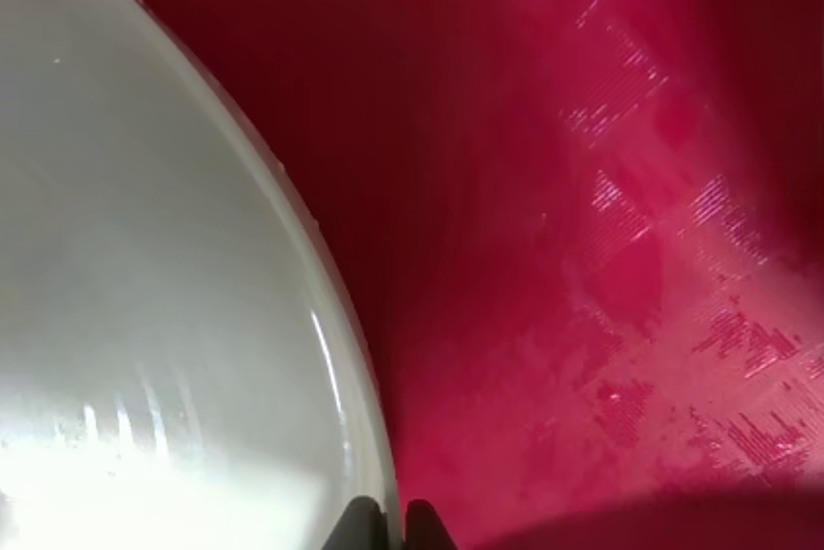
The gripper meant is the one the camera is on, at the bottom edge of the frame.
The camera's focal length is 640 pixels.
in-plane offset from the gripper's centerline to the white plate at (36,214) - Left 2.3 in, up 1.6 in.
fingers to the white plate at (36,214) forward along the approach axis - 1.1 in.
